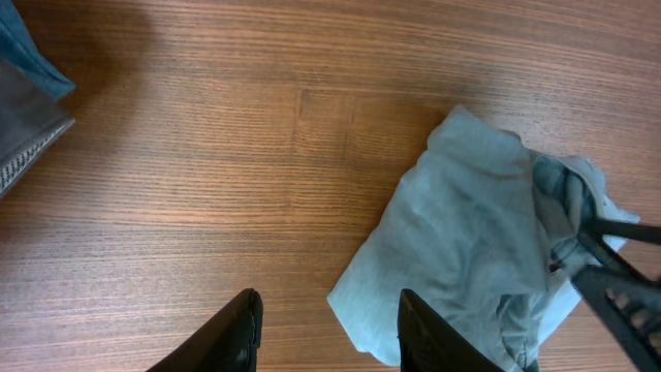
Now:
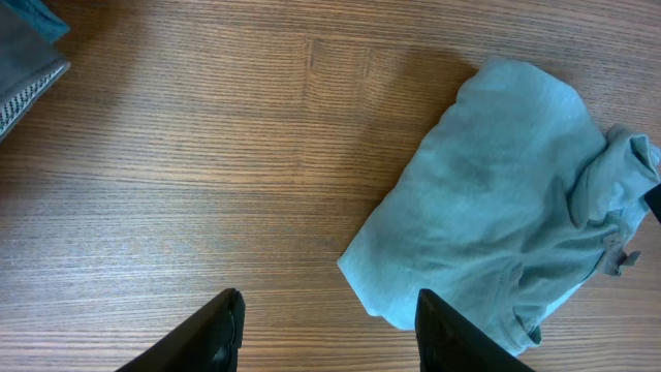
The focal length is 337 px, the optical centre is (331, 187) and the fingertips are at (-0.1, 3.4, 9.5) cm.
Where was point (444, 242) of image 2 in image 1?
[424, 277]
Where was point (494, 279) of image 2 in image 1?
[475, 312]
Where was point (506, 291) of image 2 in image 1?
[490, 322]
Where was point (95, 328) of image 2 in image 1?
[86, 370]
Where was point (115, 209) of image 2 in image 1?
[110, 250]
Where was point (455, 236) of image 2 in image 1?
[433, 271]
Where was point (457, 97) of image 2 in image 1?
[427, 142]
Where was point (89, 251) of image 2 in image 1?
[83, 293]
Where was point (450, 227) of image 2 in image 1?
[428, 263]
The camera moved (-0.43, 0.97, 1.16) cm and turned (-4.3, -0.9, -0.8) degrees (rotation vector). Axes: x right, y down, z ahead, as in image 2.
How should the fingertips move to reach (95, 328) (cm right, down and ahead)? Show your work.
In image 1: (86, 370)
Lens distortion: small
Without the rotation = (86, 370) rotated by (4.3, 0.9, 0.8) degrees = (100, 334)
Shift in y = 334 - 328 = 6 px, too small to triangulate
Depth ≈ 25.0 cm
Right of the camera ≈ -17.8 cm
Down from the camera ≈ 10.6 cm
Offset = (right, down, depth) - fingertips = (-17.8, 10.6, 25.0) - (-0.1, 3.4, 9.5) = (-17.7, 7.2, 15.5) cm
Is that point where the fingertips would close? no
